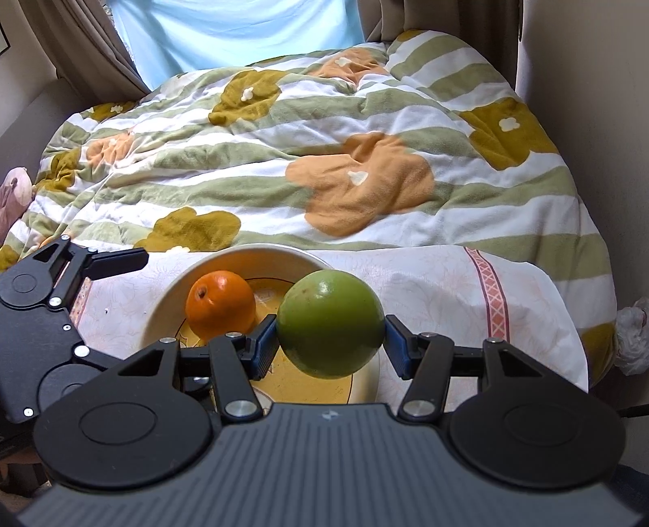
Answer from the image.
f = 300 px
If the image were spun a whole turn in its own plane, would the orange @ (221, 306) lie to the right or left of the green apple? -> Left
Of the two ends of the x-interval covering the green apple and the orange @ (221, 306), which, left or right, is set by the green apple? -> Right
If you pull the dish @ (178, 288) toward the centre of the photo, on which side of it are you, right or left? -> Right
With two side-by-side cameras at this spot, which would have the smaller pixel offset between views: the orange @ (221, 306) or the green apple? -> The orange
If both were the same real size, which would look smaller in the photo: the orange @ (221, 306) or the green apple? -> The orange
